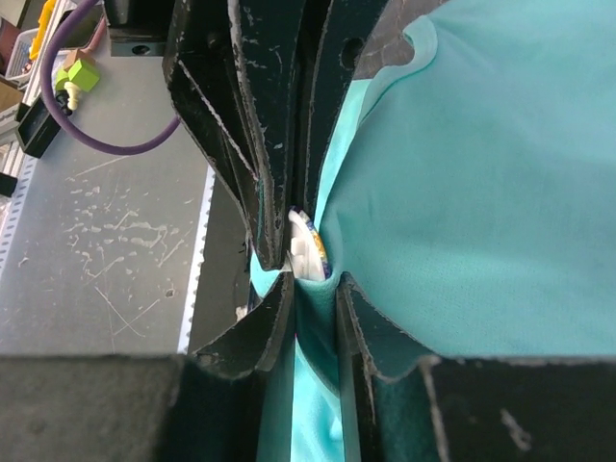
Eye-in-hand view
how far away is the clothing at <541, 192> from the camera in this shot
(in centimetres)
20.2
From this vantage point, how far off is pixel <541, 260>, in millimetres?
192
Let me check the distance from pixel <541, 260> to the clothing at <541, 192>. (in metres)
0.035
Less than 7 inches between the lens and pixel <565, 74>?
No
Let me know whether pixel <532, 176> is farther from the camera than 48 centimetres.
No
